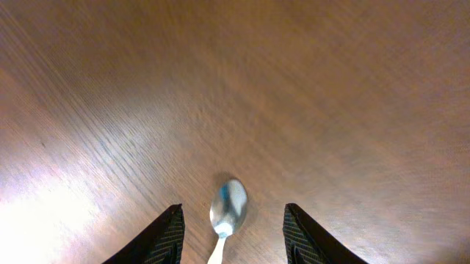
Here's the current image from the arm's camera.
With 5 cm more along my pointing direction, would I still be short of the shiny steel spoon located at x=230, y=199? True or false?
True
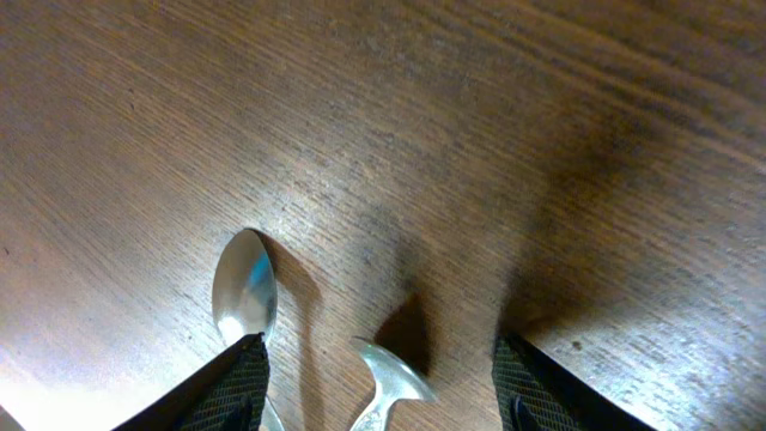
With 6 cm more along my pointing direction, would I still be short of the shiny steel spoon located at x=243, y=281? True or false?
False
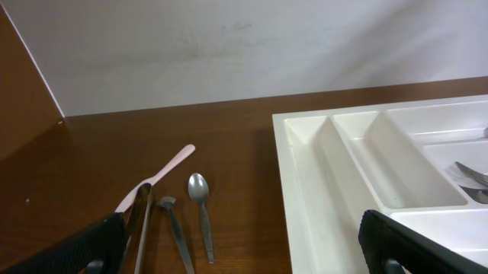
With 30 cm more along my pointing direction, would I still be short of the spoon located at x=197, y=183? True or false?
False
